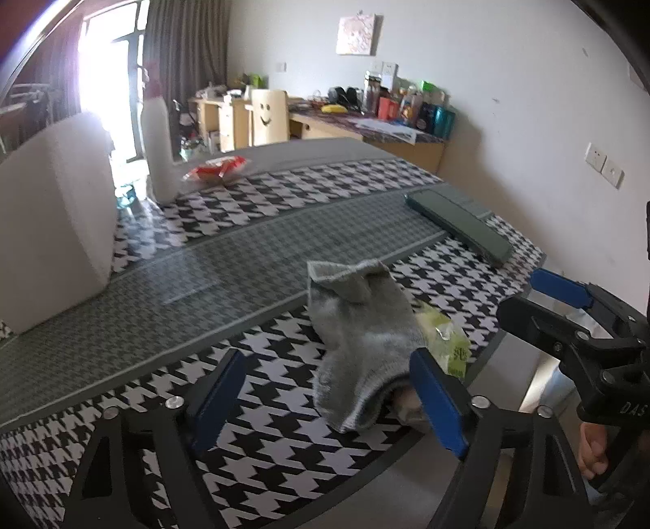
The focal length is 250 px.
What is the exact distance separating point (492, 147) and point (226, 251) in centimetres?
108.5

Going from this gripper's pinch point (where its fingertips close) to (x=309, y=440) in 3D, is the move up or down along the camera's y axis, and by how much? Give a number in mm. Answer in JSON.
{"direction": "down", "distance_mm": 51}

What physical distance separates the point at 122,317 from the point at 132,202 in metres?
0.226

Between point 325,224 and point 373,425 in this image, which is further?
point 325,224

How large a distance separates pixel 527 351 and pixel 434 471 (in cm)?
14.4

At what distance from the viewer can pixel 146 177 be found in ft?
1.087

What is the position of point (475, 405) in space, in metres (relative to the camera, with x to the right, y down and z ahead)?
(0.049, 0.040, 0.065)

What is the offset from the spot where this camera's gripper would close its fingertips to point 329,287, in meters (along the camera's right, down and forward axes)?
(0.002, -0.032, 0.047)

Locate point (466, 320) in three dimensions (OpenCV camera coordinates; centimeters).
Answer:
(11.8, 3.2, 18.8)

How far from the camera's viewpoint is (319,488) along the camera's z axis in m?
0.098

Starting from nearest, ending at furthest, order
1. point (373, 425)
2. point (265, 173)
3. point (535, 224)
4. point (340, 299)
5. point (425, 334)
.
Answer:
point (373, 425)
point (425, 334)
point (340, 299)
point (265, 173)
point (535, 224)

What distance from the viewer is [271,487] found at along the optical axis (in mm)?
95

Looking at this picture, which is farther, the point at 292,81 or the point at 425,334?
the point at 292,81

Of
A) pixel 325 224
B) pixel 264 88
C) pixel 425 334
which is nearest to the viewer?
pixel 425 334

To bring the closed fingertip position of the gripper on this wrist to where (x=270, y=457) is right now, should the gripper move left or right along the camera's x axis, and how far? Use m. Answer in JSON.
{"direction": "left", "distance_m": 0.030}

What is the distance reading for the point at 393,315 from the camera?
17.1 cm

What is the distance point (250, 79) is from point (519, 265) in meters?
2.806

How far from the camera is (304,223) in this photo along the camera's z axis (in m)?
0.257

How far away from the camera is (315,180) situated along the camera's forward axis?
1.112 feet

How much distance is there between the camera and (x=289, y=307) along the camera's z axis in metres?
0.179

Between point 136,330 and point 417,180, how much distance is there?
452 millimetres

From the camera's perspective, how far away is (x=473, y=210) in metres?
0.353

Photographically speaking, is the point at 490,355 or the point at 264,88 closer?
the point at 490,355

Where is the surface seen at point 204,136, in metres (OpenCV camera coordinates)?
(-1.214, -1.456, 1.963)

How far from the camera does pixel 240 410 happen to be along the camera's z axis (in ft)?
0.406

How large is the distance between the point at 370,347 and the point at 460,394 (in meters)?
0.076

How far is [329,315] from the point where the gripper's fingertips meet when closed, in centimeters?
3.8
